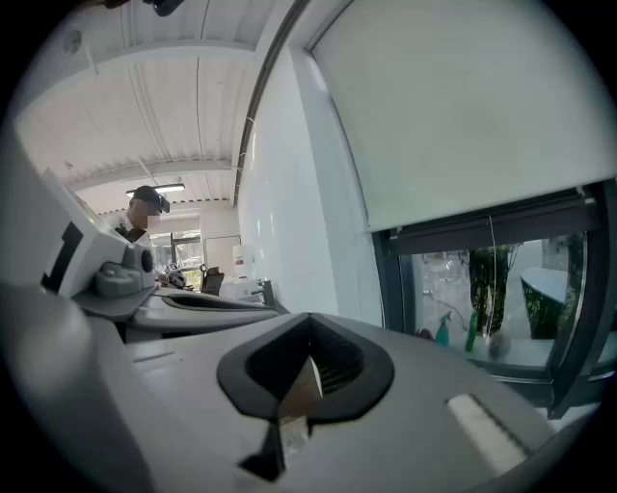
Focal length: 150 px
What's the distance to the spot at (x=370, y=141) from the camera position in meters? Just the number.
0.438
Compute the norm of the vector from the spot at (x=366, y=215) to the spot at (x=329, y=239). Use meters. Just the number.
0.197
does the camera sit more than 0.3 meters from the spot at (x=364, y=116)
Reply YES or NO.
YES
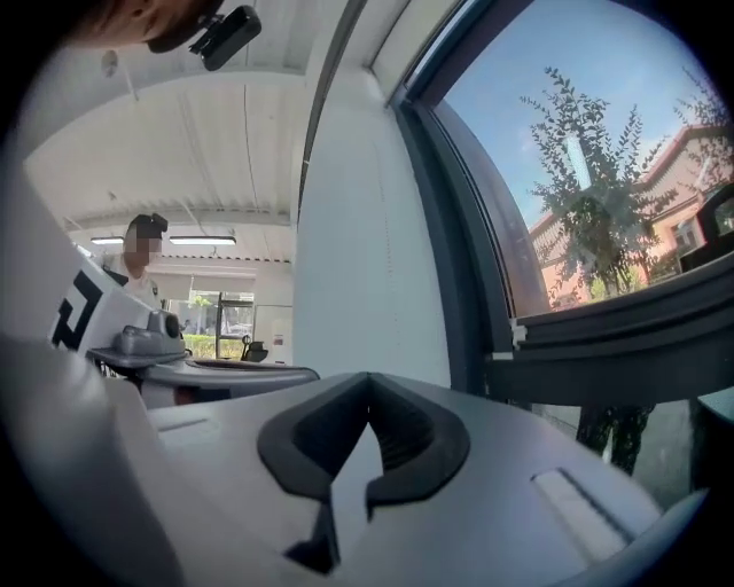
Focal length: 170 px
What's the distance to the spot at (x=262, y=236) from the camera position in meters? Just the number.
2.744
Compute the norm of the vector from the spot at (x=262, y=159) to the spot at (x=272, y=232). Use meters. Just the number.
1.459
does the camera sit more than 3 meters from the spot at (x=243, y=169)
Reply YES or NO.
NO
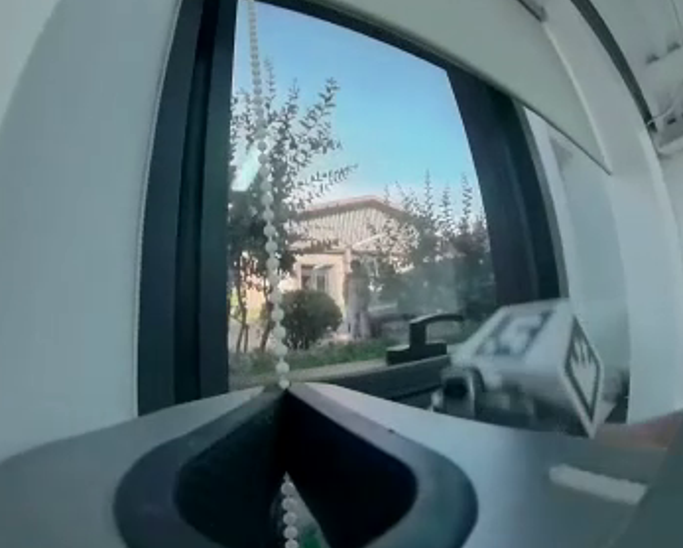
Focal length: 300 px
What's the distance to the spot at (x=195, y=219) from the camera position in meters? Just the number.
0.281
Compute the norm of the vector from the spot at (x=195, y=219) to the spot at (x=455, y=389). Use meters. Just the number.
0.279
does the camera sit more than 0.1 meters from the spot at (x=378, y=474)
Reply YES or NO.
NO
